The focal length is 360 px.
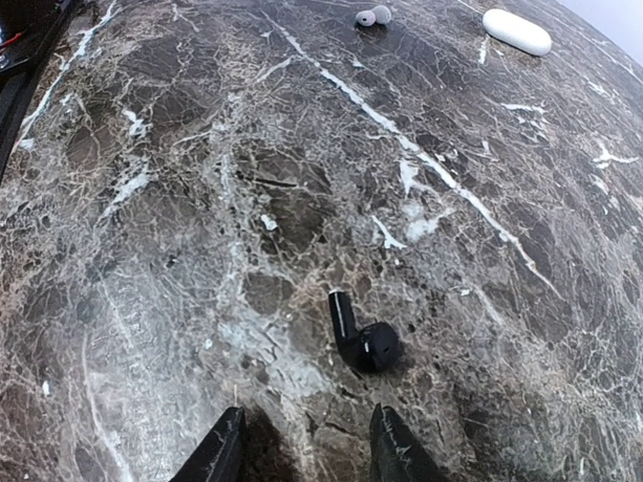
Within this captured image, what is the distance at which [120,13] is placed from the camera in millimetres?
252

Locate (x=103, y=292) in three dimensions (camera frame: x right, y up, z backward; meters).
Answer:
(-0.080, -0.019, -0.114)

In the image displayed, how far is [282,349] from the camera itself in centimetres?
11.1

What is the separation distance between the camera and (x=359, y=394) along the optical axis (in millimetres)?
105

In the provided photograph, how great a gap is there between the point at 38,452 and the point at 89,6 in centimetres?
40.3

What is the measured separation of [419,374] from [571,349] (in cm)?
6.9

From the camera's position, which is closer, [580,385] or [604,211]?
[580,385]

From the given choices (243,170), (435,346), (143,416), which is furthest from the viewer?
(243,170)

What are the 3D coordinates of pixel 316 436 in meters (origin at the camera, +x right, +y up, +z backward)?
(-0.001, -0.059, -0.097)

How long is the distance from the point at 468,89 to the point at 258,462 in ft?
0.747

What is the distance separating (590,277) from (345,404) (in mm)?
126

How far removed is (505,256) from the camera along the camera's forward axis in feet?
0.449

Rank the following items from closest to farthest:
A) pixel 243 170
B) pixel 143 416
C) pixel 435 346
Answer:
pixel 143 416 → pixel 435 346 → pixel 243 170

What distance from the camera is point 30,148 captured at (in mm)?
152

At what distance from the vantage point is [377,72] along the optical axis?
203mm

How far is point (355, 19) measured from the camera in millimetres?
248

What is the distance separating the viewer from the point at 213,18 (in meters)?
0.238

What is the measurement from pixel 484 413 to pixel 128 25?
0.348 metres

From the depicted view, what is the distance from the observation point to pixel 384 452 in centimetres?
8.3

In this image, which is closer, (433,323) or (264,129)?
(433,323)

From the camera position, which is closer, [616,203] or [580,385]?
[580,385]

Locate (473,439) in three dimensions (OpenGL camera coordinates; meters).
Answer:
(0.050, -0.064, -0.098)

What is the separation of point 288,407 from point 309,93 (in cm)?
15.4
